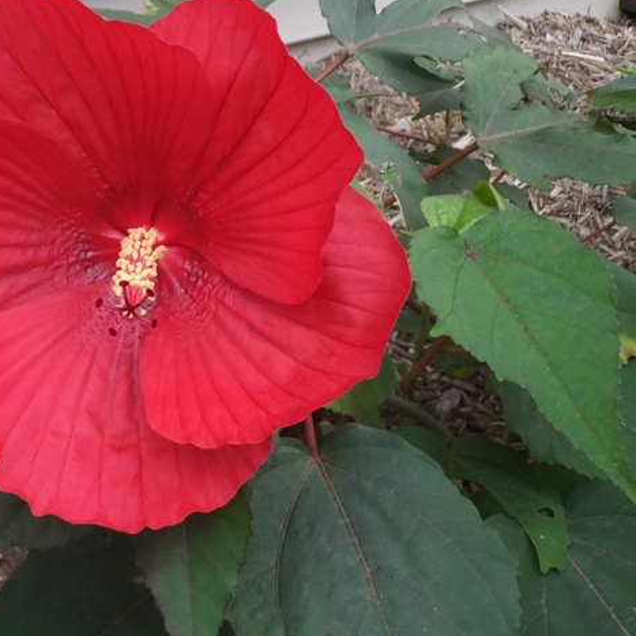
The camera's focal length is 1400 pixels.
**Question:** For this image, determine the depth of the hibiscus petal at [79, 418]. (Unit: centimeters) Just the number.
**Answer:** 47.0

